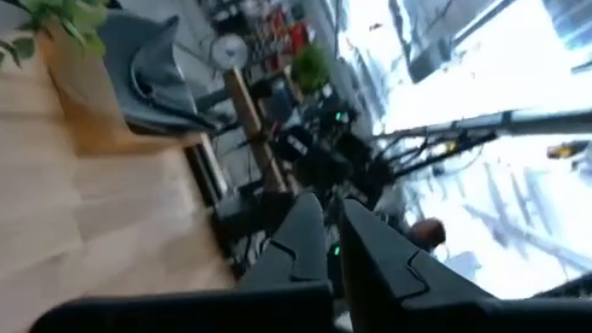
(1) If I'm looking through this camera, how far away is point [563, 10]? (in cm) Round it.
Solution: 242
(2) Quick one: point [45, 245] or point [587, 27], which is farther out from the camera?
Solution: point [587, 27]
(3) dist point [374, 60] to point [45, 245]? (in cm) Round it.
Solution: 494
(4) which is nearer, point [374, 60] or point [116, 251]
Solution: point [116, 251]
(5) does point [404, 298] exceed 3 centimetres in distance from the camera
Reply YES or NO.
Solution: YES
(6) Can you tell if point [58, 122] is more than 26 centimetres away from the camera? Reply YES or NO.
Solution: YES
